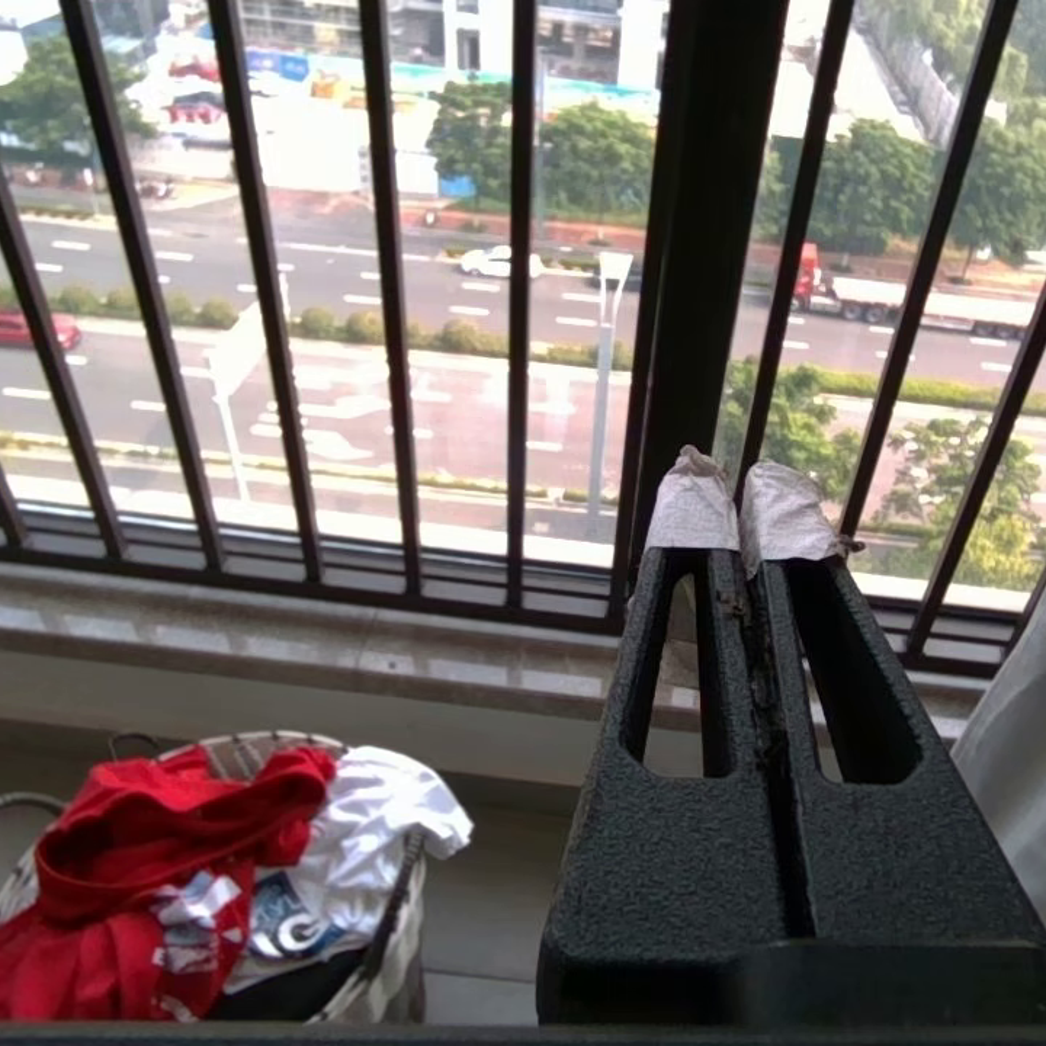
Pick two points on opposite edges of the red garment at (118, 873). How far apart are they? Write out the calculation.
Physical size ~ 20.1 cm
Opposite edges: (55, 824), (233, 963)
Size in the image = sqrt((233 - 55)**2 + (963 - 824)**2) = 226 px
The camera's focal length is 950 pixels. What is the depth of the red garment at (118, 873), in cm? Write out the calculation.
Distance from the camera = focal length * physical size / size in the image = 950 * 20.1 / 226 = 84.5 cm
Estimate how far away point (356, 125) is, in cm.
85.9
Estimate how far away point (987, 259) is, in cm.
90.2
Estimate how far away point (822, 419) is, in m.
1.04
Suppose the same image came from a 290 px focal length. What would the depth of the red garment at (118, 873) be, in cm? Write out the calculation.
Distance from the camera = focal length * physical size / size in the image = 290 * 20.1 / 226 = 25.8 cm
